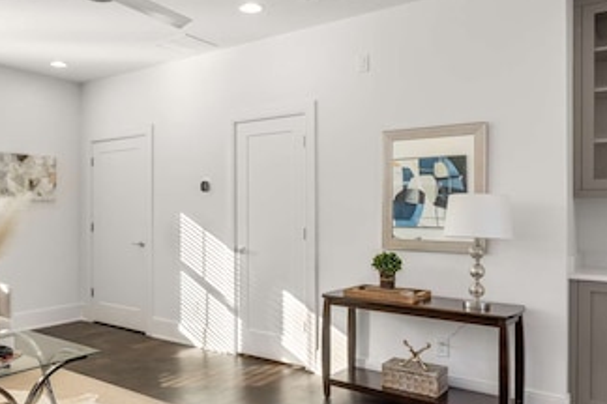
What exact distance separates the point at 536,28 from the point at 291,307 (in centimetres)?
270

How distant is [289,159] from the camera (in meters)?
4.68

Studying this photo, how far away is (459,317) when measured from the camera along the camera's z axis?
3.42 m

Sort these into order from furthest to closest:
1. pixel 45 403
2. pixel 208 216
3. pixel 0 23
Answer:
pixel 208 216, pixel 0 23, pixel 45 403

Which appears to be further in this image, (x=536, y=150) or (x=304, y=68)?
(x=304, y=68)

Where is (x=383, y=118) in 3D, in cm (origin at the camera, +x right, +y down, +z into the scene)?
(56, -62, 421)

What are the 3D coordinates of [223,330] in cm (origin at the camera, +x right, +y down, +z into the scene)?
(-76, 119, 500)

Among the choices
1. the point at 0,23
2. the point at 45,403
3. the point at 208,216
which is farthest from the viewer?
the point at 208,216

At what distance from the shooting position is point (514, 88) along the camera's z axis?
3.73m

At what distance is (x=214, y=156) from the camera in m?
5.10

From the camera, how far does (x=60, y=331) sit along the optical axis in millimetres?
5513

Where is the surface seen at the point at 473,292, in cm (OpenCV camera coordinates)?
(104, 57, 361)

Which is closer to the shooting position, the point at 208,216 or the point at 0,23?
the point at 0,23

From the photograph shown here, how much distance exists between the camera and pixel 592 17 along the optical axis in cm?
378

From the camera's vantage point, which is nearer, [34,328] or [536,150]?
[536,150]

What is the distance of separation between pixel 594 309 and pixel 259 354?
2.58 metres

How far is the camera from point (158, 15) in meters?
3.05

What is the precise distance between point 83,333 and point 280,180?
272cm

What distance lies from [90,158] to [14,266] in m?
1.49

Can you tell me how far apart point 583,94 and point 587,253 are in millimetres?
1081

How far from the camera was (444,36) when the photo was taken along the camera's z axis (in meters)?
3.96

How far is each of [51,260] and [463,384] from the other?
4384mm

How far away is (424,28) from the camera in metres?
4.04
